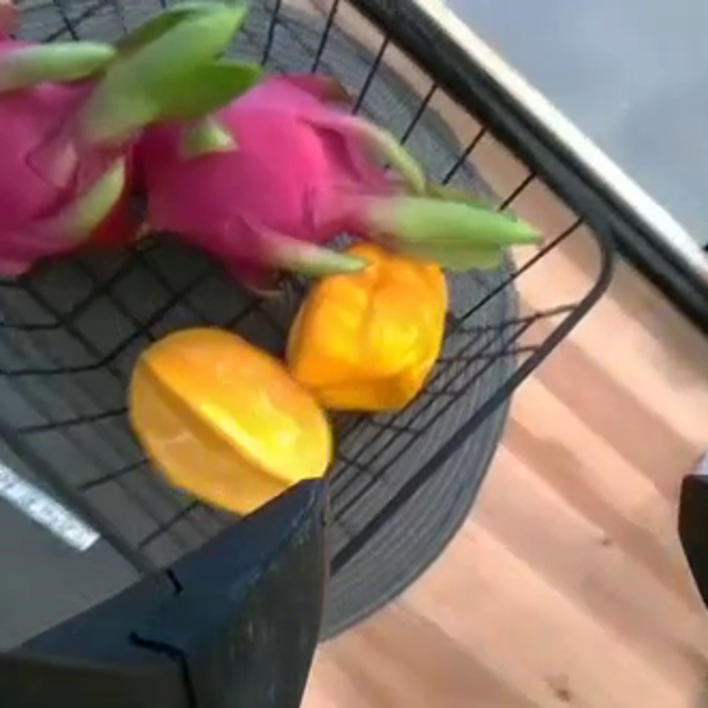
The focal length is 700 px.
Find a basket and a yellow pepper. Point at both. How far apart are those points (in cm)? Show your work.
Basket: pixel (31, 341), depth: about 34.9 cm
Yellow pepper: pixel (362, 349), depth: about 32.9 cm
Difference across the image: about 17.1 cm
Depth difference = 34.9 - 32.9 = 2.0 cm
Straight-line distance = sqrt(difference across the image^2 + depth difference^2) = sqrt(17.1^2 + 2.0^2) = 17.2 cm
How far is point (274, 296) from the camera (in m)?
0.379
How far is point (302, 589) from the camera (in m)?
0.089
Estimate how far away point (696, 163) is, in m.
1.431
